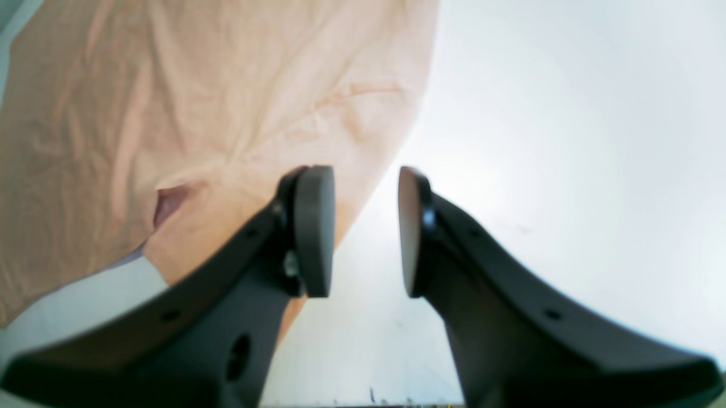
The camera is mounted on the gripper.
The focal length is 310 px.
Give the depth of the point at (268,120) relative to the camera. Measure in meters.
0.25

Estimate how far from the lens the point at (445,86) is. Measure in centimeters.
21

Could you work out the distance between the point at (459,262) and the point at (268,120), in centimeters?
21

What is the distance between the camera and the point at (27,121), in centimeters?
42

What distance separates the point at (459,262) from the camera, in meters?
0.07

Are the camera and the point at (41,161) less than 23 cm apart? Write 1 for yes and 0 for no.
0

